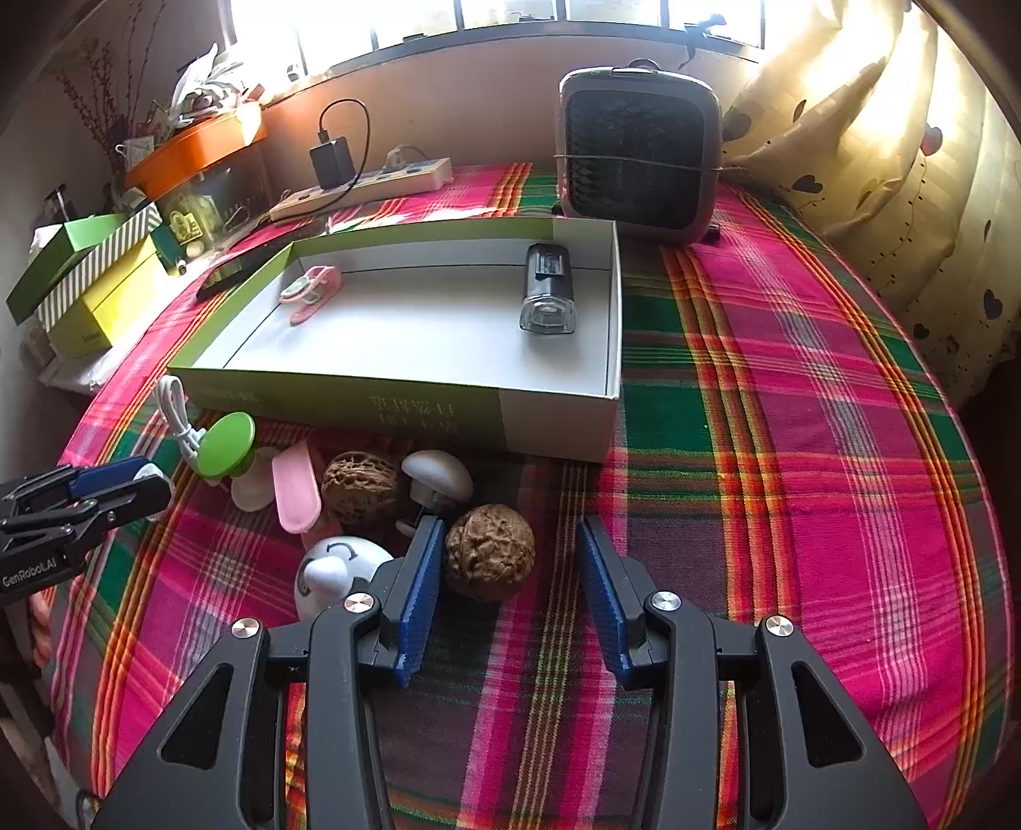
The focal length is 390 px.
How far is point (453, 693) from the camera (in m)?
0.098
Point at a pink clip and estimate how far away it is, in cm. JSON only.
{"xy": [311, 291], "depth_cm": 22.4}
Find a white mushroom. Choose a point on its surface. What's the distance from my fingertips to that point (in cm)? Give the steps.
Where the fingertips would meet: at (511, 536), depth ~ 12.9 cm
White mushroom: at (439, 479), depth ~ 12.2 cm
Forward = object depth - fingertip depth = 12.2 - 12.9 = -0.7 cm
Right of the fingertips ~ -2.3 cm
Down from the fingertips ~ -2.0 cm
Straight-line distance = sqrt(forward**2 + right**2 + down**2) = sqrt((-0.7)**2 + (-2.3)**2 + (-2.0)**2) = 3.1 cm
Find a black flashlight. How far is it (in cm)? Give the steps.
Pixel: (549, 291)
Edge pixels: (524, 287), (572, 290)
Size in the image = sqrt((572 - 524)**2 + (290 - 287)**2) = 48 px
True size ~ 2.4 cm
Depth = focal length * true size / size in the image = 390 * 2.4 / 48 = 19.5 cm
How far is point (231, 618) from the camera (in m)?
0.114
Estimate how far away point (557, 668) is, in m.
0.101
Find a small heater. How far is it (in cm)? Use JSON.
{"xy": [639, 147], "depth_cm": 20.0}
